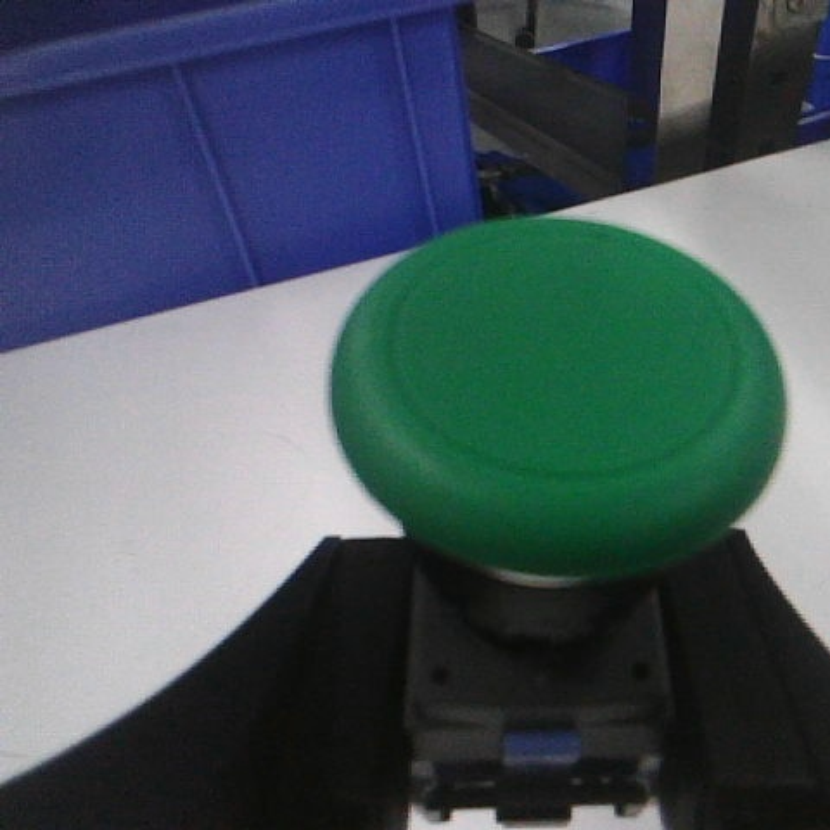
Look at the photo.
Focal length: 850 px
- Quick one: depth of the green cap? Round it. Tell me briefly.
- Maybe 3 inches.
- Check whether the width of the green cap is under 4 inches. Return a boolean.
- true
